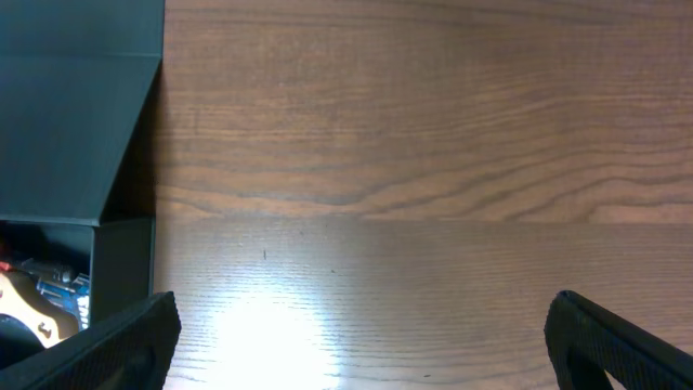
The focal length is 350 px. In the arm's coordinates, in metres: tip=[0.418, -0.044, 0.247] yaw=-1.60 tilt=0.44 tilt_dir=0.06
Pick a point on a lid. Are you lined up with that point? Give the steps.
Lid: at (80, 57)
Spot straight below the gripper: (355, 231)
Offset right in the image ≈ -0.288 m
Offset up in the image ≈ 0.178 m
Image right, in the arm's axes = (cos(yaw), sin(yaw)) = (cos(-1.60), sin(-1.60)) = (-0.029, -1.000)
Image up, in the arm's axes = (-sin(yaw), cos(yaw)) = (1.000, -0.029)
Move = offset right × image right + offset up × image up = -0.288 × (-0.029, -1.000) + 0.178 × (1.000, -0.029) = (0.186, 0.283) m
Target = tip + move = (0.418, -0.044) + (0.186, 0.283) = (0.604, 0.239) m
Length of the move = √(0.186² + 0.283²) = 0.339 m
Lined up (within 0.02 m)? 0.339 ≥ 0.02, so no
